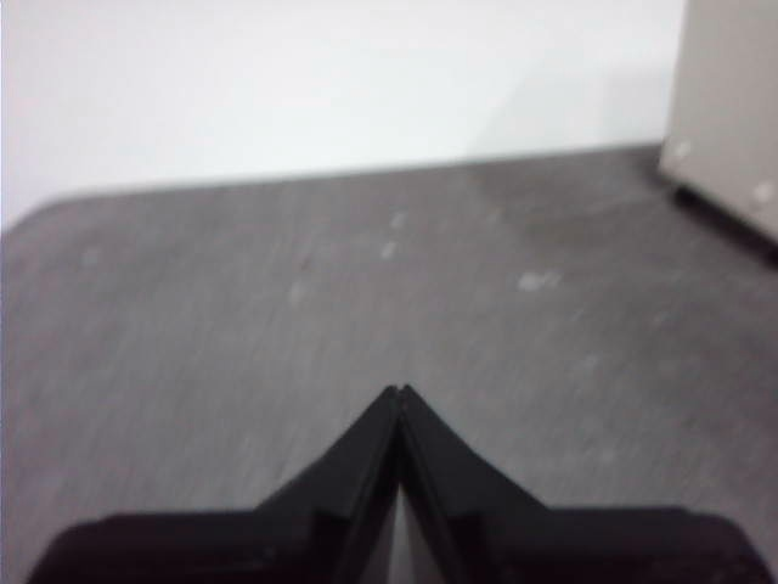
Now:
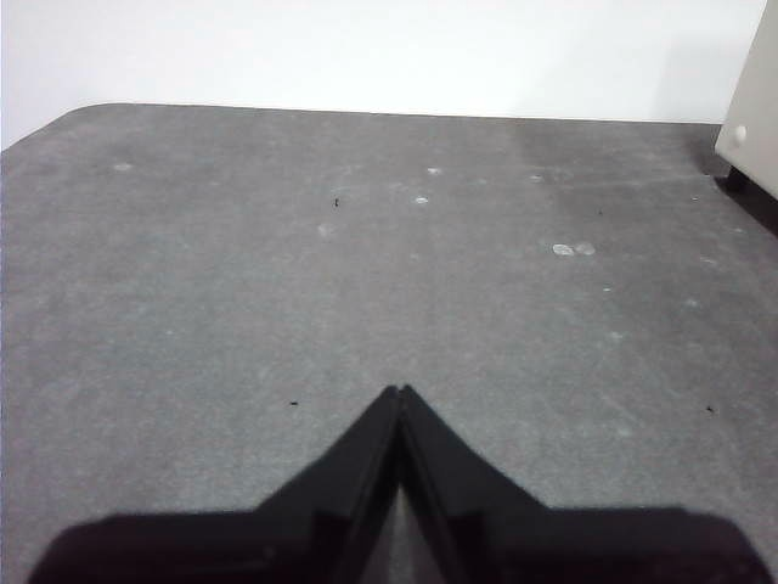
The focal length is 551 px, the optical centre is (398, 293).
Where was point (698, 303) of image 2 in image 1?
[665, 319]
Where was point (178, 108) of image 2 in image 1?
[143, 191]
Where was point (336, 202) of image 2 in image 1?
[306, 263]
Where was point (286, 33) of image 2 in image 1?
[241, 109]
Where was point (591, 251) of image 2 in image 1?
[557, 280]
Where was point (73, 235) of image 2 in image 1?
[47, 328]
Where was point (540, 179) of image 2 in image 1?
[500, 216]
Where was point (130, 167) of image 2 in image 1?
[99, 256]
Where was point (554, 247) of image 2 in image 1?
[522, 280]
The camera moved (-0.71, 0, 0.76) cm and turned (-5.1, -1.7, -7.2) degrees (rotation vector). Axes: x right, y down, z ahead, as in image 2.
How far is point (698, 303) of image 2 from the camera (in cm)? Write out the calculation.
Match in image 1: (665, 319)
Lens distortion: small
Without the rotation = (665, 319) rotated by (5.1, 1.7, 7.2) degrees = (682, 305)
Parallax in x = 682 - 698 = -16 px
Pixels from centre = 682 - 398 = 284 px
Depth = (focal length · move right - pixels from centre · move ahead) / parallax = (551 · (-0.71) - 284 · 0.76) / (-16) = (-391.21 - 215.84) / (-16) = -607.05 / (-16) = 37.9 cm
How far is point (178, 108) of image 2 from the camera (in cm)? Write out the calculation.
Match in image 1: (143, 191)
Lens distortion: small
Without the rotation = (143, 191) rotated by (5.1, 1.7, 7.2) degrees = (175, 110)
Parallax in x = 175 - 178 = -3 px, too small to triangulate
Depth by eye ≈ 68.9 cm
